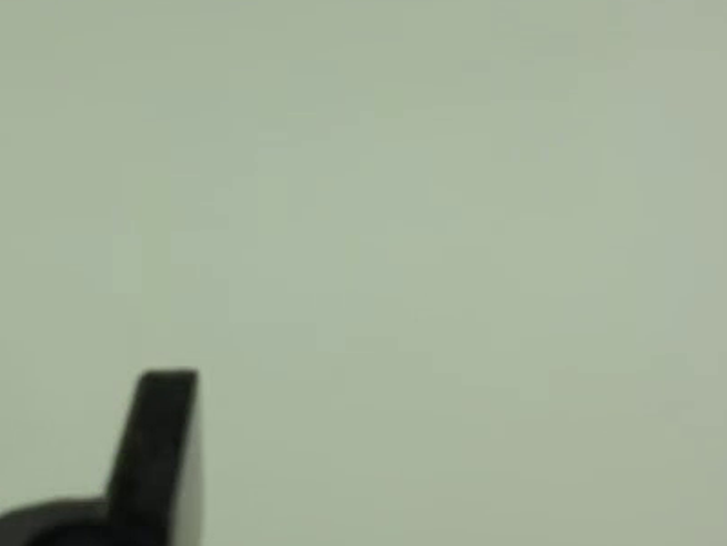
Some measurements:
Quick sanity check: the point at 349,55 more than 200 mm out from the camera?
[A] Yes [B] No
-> A
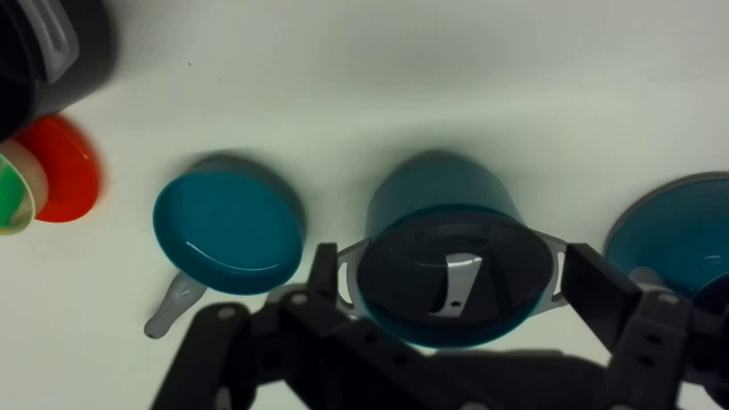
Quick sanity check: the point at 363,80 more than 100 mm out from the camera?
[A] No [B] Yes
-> B
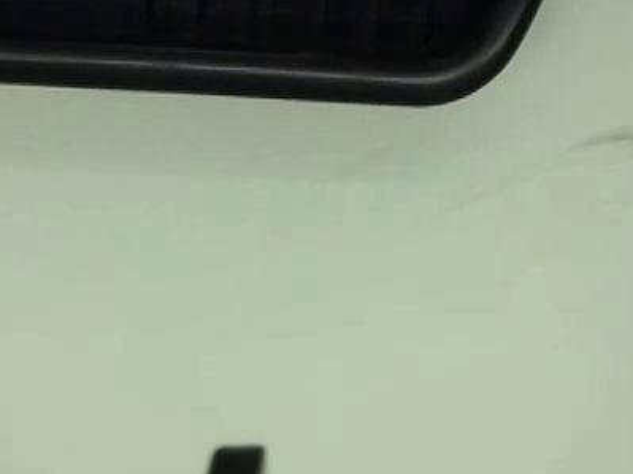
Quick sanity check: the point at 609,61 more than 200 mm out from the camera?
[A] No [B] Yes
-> B
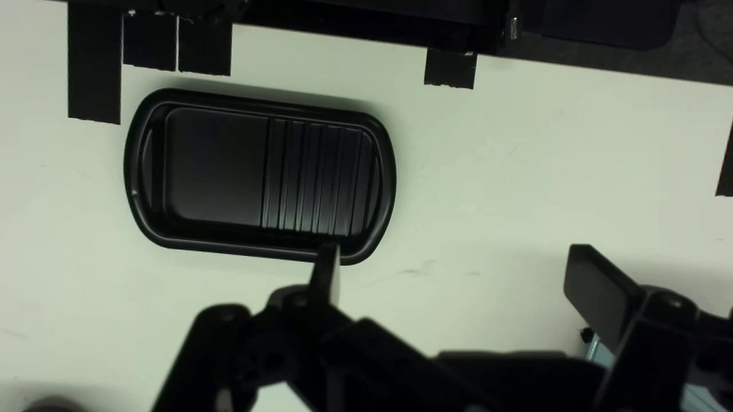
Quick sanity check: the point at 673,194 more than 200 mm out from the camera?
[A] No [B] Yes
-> B
